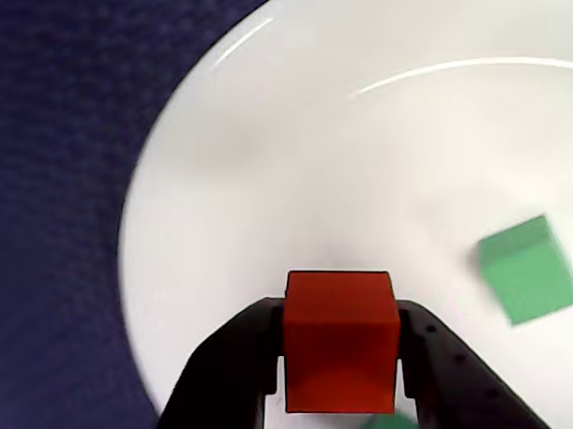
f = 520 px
(1) The surface at (521, 386) is how far from the camera in mm?
Solution: ~162 millimetres.
(2) If I'm looking through this camera, how far away is the surface at (236, 164) in mm?
Solution: ~154 millimetres.
(3) Where along the depth axis is the surface at (186, 123), counting from the camera in mm?
Solution: ~147 millimetres.
(4) Estimate the distance between the camera and the surface at (470, 51). Give it in mm.
Solution: ~128 millimetres.
(5) Work out how far the surface at (351, 65) is from the surface at (184, 148). Give it in mm.
Solution: ~55 millimetres.
(6) In this picture, how far from the camera is the surface at (184, 148) in mm?
Solution: ~151 millimetres.
(7) Work out how far the surface at (351, 65) is from the camera's viewpoint. Give it in mm.
Solution: ~138 millimetres.
